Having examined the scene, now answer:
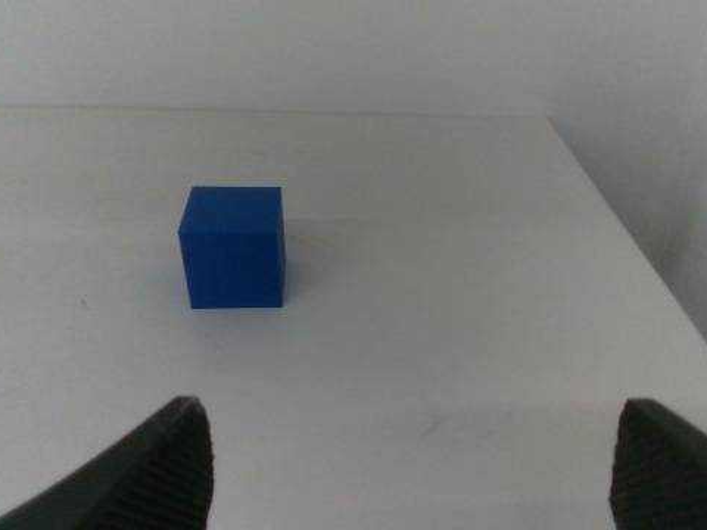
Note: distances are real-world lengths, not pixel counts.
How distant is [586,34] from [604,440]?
432mm

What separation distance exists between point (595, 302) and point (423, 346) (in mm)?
117

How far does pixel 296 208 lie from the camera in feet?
1.60

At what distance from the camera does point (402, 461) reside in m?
0.30

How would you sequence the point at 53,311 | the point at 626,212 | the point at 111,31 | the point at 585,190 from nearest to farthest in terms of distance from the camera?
the point at 53,311 → the point at 585,190 → the point at 111,31 → the point at 626,212

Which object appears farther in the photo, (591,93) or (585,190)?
(591,93)

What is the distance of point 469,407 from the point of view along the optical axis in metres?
0.33

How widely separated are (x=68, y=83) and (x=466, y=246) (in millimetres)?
406

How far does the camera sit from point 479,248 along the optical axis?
1.481 feet

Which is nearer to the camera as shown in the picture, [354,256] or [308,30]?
[354,256]

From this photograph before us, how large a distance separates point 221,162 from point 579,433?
35.9 centimetres

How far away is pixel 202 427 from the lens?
0.367ft

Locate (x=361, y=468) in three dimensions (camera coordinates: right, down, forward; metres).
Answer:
(0.004, 0.090, 0.294)

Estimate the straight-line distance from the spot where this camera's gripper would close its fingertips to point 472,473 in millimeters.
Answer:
189

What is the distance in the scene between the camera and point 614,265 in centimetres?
43.5

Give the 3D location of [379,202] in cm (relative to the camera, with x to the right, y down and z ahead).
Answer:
(1.9, -4.7, 50.1)

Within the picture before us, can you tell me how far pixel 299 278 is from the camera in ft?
1.36

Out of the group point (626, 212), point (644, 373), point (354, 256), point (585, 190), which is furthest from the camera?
point (626, 212)

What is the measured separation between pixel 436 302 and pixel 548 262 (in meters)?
0.09

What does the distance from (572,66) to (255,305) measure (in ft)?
1.35

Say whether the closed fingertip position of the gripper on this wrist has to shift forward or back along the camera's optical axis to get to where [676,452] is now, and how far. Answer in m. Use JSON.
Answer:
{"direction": "back", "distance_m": 0.024}

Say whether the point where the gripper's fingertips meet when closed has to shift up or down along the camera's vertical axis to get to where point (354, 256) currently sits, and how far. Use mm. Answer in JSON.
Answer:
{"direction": "up", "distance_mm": 37}

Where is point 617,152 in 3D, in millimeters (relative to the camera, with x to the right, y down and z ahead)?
(271, -116, 676)

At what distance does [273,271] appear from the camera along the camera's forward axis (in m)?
0.37

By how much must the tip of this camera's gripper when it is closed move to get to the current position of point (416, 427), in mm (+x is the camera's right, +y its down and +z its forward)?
(18, 46, 197)

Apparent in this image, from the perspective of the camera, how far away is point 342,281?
414 mm

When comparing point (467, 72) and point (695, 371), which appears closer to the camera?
point (695, 371)
